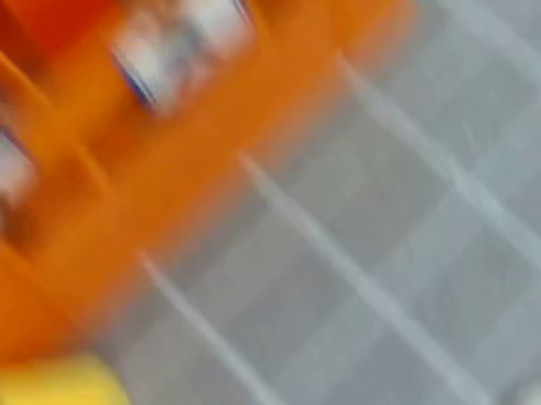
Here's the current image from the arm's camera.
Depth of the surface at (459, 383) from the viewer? Approximately 401mm.
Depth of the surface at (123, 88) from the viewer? Approximately 320mm.
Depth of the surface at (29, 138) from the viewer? Approximately 297mm.
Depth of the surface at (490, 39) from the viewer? Approximately 442mm.
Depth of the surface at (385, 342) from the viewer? Approximately 406mm.
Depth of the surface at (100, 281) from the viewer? Approximately 400mm.
